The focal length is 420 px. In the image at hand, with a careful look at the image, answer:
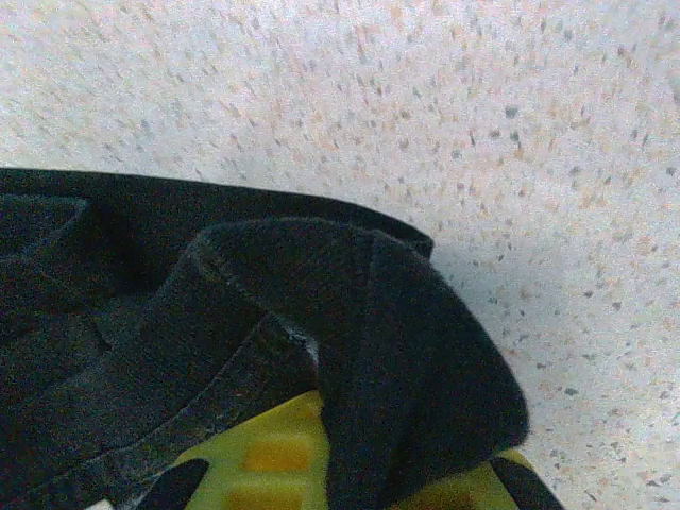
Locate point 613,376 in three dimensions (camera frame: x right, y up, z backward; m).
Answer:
(0.085, -0.037, -0.129)

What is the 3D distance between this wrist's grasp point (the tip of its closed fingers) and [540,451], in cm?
8.3

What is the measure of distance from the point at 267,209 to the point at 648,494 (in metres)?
0.149

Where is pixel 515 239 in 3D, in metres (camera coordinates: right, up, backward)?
(0.059, 0.007, -0.141)

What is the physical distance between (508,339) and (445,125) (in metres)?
0.079

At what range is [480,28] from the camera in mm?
147

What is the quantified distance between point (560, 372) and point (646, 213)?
0.057 meters

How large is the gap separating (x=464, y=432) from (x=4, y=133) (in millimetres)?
307

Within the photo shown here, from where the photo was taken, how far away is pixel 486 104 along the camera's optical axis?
146mm

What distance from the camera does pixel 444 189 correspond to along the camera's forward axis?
15.1 cm

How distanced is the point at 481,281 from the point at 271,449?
9.9cm

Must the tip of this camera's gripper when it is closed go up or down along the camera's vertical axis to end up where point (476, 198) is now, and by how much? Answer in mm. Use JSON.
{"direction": "up", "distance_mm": 56}

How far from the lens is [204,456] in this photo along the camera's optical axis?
0.064 meters

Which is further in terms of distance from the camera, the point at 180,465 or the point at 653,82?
the point at 653,82

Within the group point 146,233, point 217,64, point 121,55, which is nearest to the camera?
point 146,233

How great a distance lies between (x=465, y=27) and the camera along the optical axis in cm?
14.9

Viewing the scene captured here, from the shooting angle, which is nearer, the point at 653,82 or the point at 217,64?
the point at 653,82

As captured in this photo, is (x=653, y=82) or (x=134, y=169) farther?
(x=134, y=169)

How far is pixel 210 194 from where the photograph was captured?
15.1 cm

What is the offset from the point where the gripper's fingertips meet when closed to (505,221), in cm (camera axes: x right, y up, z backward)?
(5.5, 4.8, -5.0)

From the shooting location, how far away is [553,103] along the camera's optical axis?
0.138m

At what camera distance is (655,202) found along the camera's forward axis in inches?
4.98

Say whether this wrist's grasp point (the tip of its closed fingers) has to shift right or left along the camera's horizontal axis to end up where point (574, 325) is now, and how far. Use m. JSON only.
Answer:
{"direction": "right", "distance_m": 0.074}

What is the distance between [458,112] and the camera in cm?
14.9

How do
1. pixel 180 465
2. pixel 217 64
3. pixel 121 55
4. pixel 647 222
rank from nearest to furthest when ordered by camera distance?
pixel 180 465 → pixel 647 222 → pixel 217 64 → pixel 121 55

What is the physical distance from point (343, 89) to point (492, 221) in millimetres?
79

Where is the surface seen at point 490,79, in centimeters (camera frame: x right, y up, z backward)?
(5.2, 6.4, -14.6)
